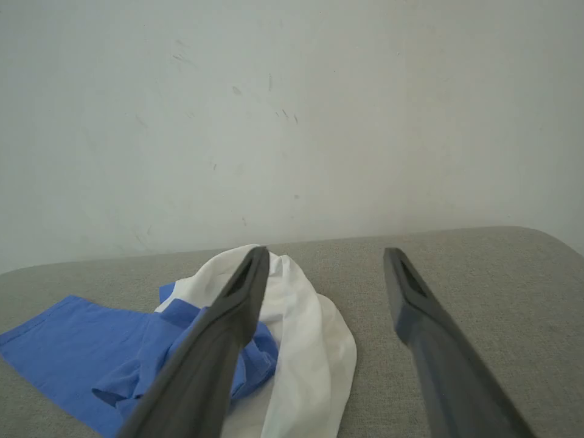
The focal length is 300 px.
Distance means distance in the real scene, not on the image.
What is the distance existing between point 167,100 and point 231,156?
0.487 feet

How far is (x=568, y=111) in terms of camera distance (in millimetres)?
457

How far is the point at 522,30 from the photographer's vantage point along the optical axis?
422 mm

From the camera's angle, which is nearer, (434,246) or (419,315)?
(419,315)

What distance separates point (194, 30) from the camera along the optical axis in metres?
0.515

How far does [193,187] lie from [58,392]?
41.7cm

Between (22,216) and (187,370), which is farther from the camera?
(22,216)

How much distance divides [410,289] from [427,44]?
512mm

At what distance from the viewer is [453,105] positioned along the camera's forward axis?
0.491 m

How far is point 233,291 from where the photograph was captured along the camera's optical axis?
0.090 metres

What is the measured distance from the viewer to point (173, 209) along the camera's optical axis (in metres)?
0.687

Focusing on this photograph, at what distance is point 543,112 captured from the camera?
46.5cm

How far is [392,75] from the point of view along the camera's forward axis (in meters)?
0.489

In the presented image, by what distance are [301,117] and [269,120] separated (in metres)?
0.060

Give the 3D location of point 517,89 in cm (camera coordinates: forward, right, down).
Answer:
(45.8, 37.7, -21.9)

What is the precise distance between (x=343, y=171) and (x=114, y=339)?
0.438 meters

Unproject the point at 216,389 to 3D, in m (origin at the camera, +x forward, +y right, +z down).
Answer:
(0.069, -0.017, 0.038)

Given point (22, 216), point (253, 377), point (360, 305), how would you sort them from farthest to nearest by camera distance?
1. point (22, 216)
2. point (360, 305)
3. point (253, 377)

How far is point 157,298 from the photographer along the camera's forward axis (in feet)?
1.408

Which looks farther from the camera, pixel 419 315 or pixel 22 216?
pixel 22 216

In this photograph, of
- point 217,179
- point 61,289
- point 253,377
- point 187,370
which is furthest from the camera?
point 217,179

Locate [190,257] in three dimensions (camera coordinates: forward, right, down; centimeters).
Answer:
(53.9, -17.3, 6.6)

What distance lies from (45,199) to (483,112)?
93.1 cm
